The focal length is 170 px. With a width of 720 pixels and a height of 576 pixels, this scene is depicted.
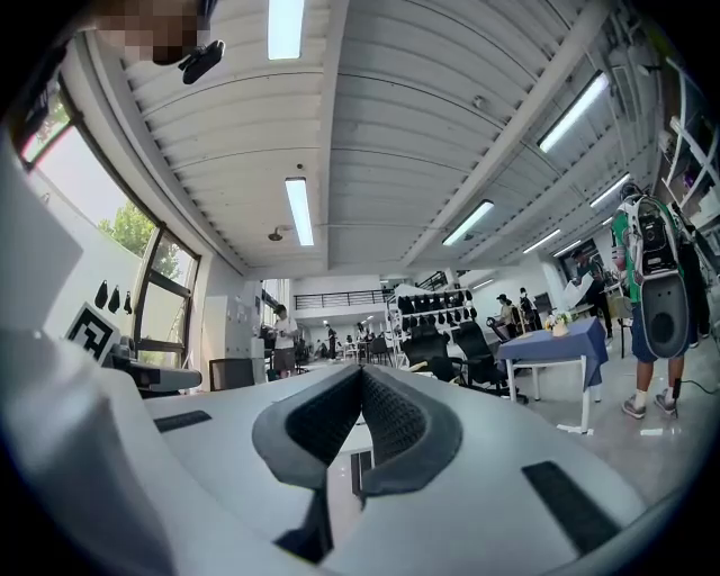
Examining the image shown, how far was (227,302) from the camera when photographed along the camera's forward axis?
7.192ft

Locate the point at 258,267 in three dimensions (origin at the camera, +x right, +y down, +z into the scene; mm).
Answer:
(-2355, -350, 3575)

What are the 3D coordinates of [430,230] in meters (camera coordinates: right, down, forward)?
(1.294, -0.974, 2.969)

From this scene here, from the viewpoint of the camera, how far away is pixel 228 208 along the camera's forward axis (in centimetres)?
192.2

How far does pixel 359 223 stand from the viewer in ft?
8.99

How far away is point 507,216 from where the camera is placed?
8.994 ft

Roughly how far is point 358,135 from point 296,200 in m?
0.92

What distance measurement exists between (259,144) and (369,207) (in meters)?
1.63

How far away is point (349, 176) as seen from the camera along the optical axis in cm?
184.6

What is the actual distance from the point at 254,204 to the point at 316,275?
207.0 cm

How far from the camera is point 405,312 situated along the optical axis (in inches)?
129.08

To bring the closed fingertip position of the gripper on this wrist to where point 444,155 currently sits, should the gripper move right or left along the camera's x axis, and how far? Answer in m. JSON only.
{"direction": "right", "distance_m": 1.003}

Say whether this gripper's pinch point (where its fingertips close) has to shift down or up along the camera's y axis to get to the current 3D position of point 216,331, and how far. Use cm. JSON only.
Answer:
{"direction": "down", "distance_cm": 65.7}

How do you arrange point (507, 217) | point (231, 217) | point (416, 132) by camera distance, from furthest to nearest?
point (507, 217), point (231, 217), point (416, 132)

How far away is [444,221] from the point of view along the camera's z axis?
2561 millimetres

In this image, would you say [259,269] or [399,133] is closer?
[399,133]

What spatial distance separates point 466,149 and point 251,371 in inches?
140.21

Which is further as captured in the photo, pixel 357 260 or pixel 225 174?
pixel 357 260

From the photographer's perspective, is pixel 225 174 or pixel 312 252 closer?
pixel 225 174

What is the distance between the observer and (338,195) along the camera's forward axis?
2116 mm

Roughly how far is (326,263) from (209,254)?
7.266 feet

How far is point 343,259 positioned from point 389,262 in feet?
3.81

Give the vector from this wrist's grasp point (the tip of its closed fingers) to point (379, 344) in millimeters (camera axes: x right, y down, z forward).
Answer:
(504, 1577, 4177)

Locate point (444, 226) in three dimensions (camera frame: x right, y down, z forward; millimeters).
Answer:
(1467, -972, 2720)

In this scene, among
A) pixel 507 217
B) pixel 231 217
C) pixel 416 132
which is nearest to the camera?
pixel 416 132

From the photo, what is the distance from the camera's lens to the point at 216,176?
141.5 cm

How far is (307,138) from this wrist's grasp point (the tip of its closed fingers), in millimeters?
1951
